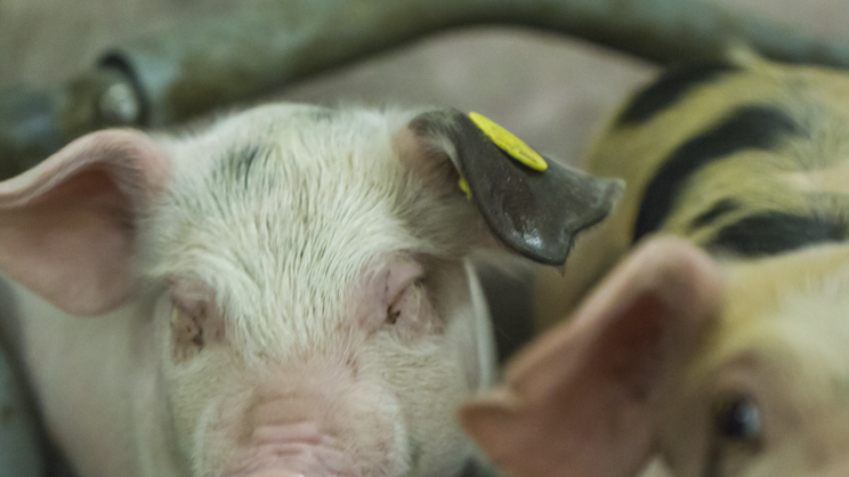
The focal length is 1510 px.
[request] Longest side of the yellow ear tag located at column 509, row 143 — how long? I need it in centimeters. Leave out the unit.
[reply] 2.9
